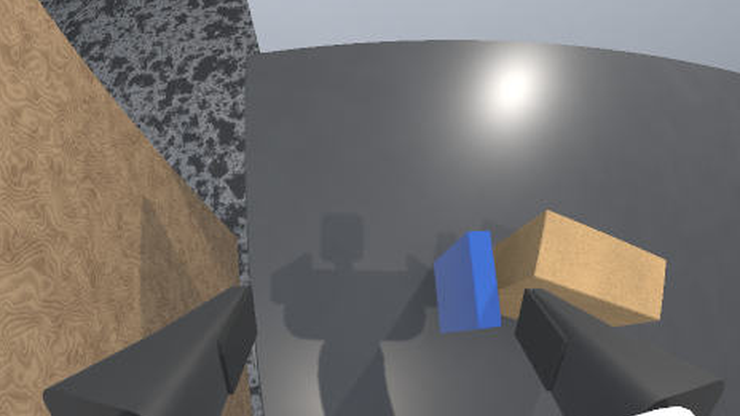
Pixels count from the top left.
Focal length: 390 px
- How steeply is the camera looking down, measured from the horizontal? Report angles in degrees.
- 70°.
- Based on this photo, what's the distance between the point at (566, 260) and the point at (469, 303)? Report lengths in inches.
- 3 in.
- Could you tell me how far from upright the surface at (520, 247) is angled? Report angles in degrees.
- 0°.
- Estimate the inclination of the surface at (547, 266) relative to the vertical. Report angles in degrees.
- 90°.
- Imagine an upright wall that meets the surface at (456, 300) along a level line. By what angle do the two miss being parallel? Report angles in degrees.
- 0°.
